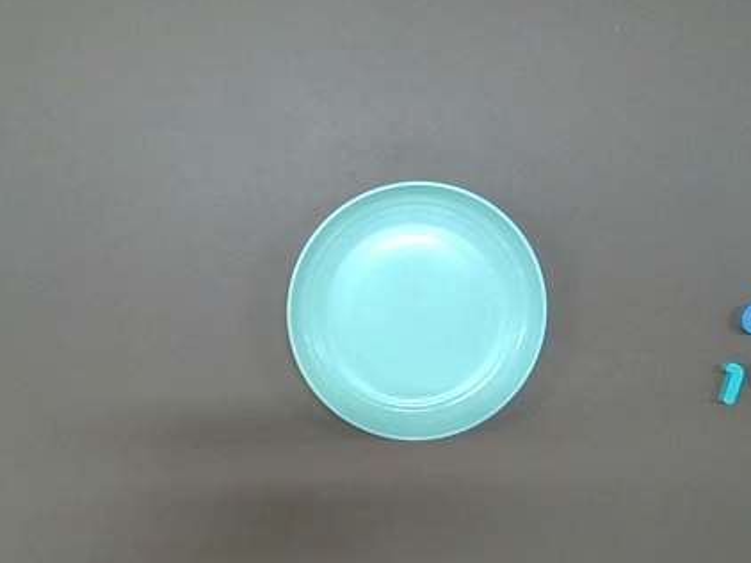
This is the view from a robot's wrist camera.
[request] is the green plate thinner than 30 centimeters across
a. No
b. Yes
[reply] b. Yes
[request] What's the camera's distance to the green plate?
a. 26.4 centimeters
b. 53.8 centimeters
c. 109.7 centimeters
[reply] b. 53.8 centimeters
